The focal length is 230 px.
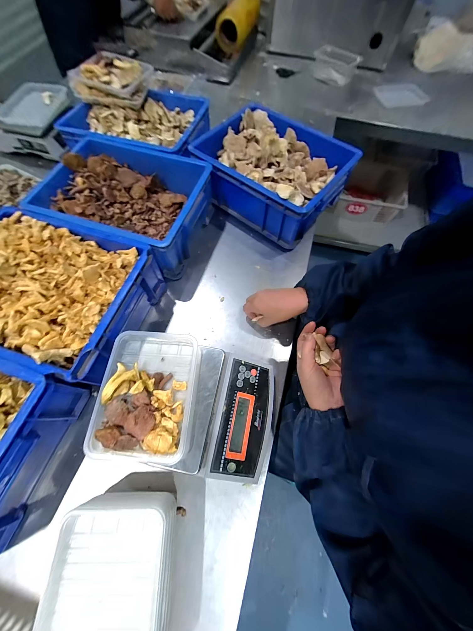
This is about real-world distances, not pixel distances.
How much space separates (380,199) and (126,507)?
157.9cm

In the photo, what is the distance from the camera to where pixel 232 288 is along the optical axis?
1.763 feet

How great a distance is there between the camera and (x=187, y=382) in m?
0.356

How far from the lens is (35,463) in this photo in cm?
39.0

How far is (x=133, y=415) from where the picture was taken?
31.4 cm

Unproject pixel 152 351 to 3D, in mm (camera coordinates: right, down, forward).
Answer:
(-140, 59, 380)

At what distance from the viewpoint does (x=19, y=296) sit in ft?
1.265

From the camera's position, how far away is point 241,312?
50.8 centimetres

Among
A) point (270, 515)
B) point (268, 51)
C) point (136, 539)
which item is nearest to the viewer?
point (136, 539)

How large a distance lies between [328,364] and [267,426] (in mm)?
168

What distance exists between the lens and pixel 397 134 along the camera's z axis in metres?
0.875

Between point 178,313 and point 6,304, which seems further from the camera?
point 178,313

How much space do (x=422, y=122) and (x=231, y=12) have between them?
0.921 metres

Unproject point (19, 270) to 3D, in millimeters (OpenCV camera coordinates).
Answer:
(-372, -77, 392)

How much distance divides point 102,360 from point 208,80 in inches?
48.13

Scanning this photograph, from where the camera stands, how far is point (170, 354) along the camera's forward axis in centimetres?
37.5

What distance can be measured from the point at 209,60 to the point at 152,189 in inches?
29.97

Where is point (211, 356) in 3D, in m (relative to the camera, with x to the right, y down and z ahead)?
(-0.042, 0.067, 0.376)

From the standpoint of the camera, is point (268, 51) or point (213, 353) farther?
point (268, 51)

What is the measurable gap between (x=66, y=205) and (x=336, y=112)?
94.9 centimetres

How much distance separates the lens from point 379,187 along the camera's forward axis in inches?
58.31

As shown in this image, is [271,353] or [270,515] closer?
[271,353]

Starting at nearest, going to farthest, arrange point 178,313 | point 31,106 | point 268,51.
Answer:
point 178,313 → point 31,106 → point 268,51
